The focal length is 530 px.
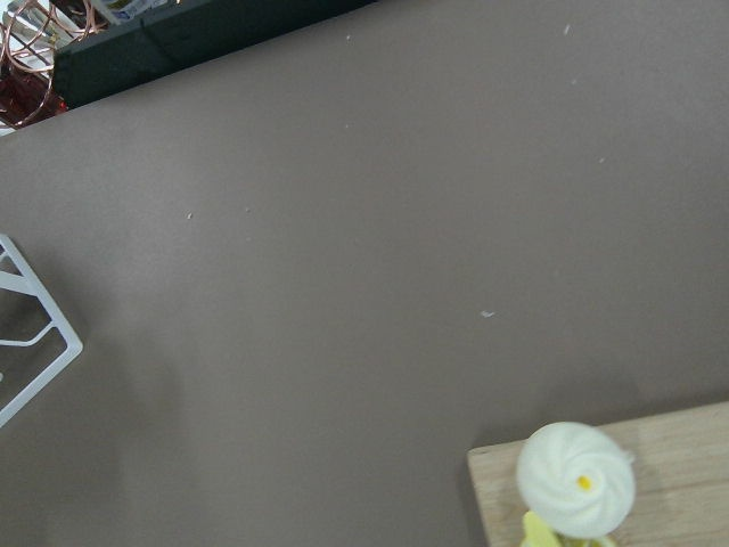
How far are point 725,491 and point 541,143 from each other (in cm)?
23.6

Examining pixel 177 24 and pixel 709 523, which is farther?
pixel 177 24

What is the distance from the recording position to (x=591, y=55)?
37.1 cm

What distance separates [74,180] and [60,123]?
2.31 inches

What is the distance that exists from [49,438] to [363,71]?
1.184 feet

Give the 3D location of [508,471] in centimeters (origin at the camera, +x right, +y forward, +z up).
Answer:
(8.4, 31.0, -11.4)

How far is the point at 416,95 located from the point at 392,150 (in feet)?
0.153

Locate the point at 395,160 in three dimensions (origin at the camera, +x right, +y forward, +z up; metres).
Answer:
(0.022, 0.384, 0.084)

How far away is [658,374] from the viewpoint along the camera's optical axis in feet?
1.048

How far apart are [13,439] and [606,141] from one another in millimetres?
478

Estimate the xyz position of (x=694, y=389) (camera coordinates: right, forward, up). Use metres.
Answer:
(0.196, 0.314, -0.067)

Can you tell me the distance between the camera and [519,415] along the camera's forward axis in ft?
1.081

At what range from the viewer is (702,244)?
33.0 cm

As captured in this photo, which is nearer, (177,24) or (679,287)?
(679,287)

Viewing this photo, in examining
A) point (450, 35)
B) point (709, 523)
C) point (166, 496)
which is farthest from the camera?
point (450, 35)

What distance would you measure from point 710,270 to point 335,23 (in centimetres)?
32.1

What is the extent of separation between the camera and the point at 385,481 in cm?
33.7

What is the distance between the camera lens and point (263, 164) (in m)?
0.404

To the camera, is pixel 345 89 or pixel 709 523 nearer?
pixel 709 523

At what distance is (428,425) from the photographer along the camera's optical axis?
1.112 feet

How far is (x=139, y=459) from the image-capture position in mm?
372

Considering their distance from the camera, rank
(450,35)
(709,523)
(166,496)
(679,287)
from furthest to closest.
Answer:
(450,35) → (166,496) → (679,287) → (709,523)

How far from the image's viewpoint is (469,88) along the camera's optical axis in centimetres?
38.4
